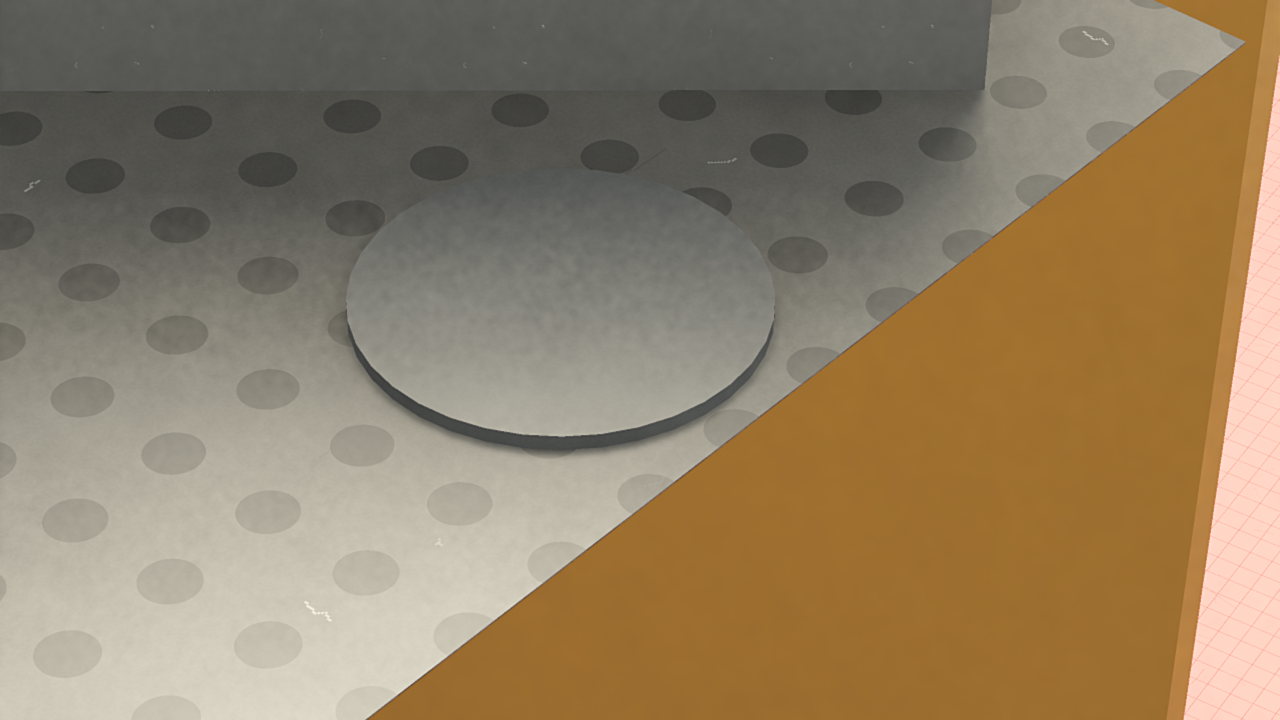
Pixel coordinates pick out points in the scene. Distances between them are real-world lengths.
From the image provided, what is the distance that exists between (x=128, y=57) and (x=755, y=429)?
71.9 centimetres

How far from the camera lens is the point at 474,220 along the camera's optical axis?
2.963ft

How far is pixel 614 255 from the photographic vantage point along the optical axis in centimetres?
89.3

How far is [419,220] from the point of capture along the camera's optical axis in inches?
35.55

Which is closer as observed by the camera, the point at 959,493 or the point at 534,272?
the point at 534,272

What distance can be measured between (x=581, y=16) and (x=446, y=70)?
38 mm

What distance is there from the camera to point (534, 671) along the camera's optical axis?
181.4 centimetres

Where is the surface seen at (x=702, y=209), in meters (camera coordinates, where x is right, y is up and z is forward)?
(0.015, 0.036, 0.908)

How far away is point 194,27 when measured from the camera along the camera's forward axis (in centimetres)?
93.8

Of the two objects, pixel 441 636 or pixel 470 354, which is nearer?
pixel 441 636

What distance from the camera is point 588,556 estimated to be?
174.3 cm

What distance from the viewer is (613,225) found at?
2.960 ft

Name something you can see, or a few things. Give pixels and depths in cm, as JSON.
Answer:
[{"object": "coaster", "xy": [560, 308], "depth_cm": 87.8}]

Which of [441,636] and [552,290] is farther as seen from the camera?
[552,290]

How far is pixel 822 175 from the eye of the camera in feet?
3.036

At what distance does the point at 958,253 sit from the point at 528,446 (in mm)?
125

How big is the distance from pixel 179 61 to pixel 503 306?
0.407 ft

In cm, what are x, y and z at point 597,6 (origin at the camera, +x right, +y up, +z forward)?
(-1.1, 8.8, 93.6)
